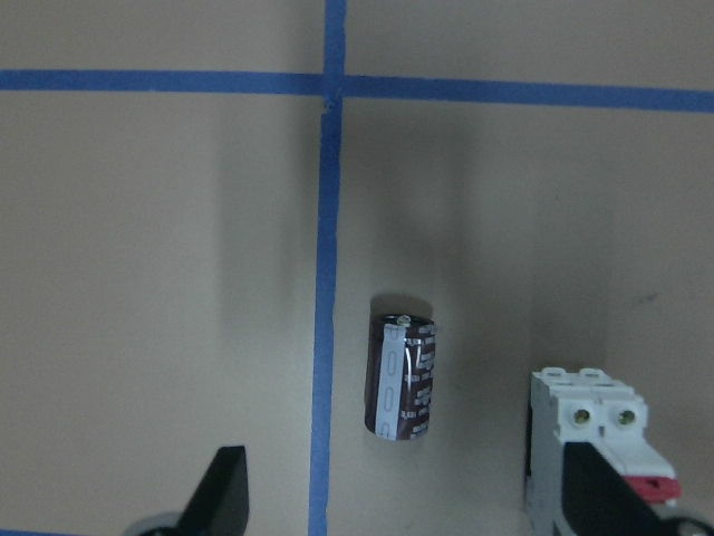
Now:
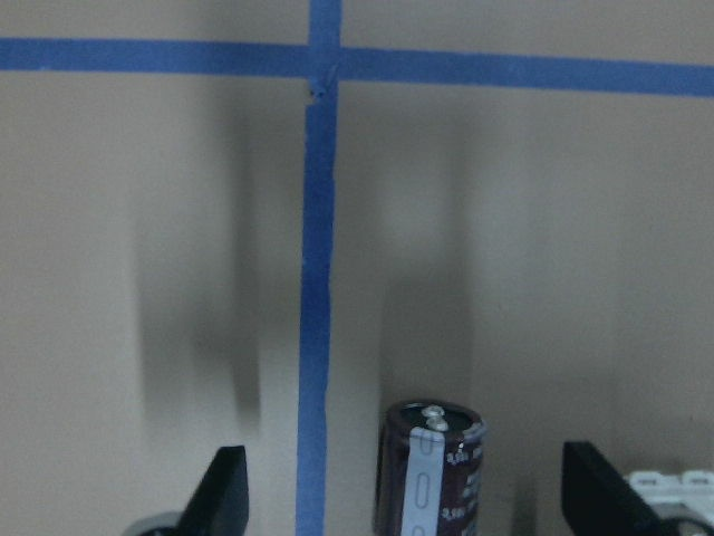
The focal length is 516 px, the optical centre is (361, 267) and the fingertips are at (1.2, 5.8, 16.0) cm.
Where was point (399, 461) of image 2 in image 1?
[378, 346]
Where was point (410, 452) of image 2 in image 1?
[384, 338]
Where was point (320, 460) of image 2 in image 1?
[329, 355]
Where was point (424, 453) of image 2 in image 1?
[393, 338]
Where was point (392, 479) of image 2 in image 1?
[374, 360]
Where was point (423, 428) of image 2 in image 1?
[393, 324]
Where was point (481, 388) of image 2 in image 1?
[439, 308]
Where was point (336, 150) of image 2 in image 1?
[341, 143]
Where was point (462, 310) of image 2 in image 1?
[426, 255]
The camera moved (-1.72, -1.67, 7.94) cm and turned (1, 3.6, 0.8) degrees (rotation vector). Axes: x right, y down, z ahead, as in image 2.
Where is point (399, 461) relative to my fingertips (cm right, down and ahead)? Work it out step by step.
Same point in image 1: (378, 346)
Lens distortion: small
Corrected for the turn = (378, 346) rotated by (-1, -3.6, -0.8) degrees = (347, 355)
Shift in y = 355 − 461 = -106 px
Pixels from centre = 355 − 267 = 88 px
Depth = (focal length × move down − pixels from centre × move ahead) ÷ shift = (516 × (-1.67) − 88 × 7.94) ÷ (-106) = (-861.72 − 698.72) ÷ (-106) = -1560.44 ÷ (-106) = 14.7 cm
Right of the camera = (x − centre x) × depth ÷ focal length = (399 − 361) × 14.7 ÷ 516 = 1.1 cm
Down from the camera = (y − centre y) × depth ÷ focal length = (461 − 267) × 14.7 ÷ 516 = 5.5 cm
From the fingertips = (right, down, depth) − fingertips = (1.1, 5.5, 14.7) − (1.2, 5.8, 16.0) = (-0.1, -0.3, -1.3) cm
Between the fingers? yes
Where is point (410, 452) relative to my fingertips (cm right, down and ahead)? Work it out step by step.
Same point in image 1: (384, 338)
Lens distortion: small
Corrected for the turn = (384, 338) rotated by (-1, -3.6, -0.8) degrees = (353, 347)
Shift in y = 347 − 452 = -105 px
Pixels from centre = 347 − 267 = 80 px
Depth = (focal length × move down − pixels from centre × move ahead) ÷ shift = (516 × (-1.67) − 80 × 7.94) ÷ (-105) = (-861.72 − 635.2) ÷ (-105) = -1496.92 ÷ (-105) = 14.3 cm
Right of the camera = (x − centre x) × depth ÷ focal length = (410 − 361) × 14.3 ÷ 516 = 1.4 cm
Down from the camera = (y − centre y) × depth ÷ focal length = (452 − 267) × 14.3 ÷ 516 = 5.1 cm
From the fingertips = (right, down, depth) − fingertips = (1.4, 5.1, 14.3) − (1.2, 5.8, 16.0) = (0.2, -0.7, -1.7) cm
Between the fingers? yes
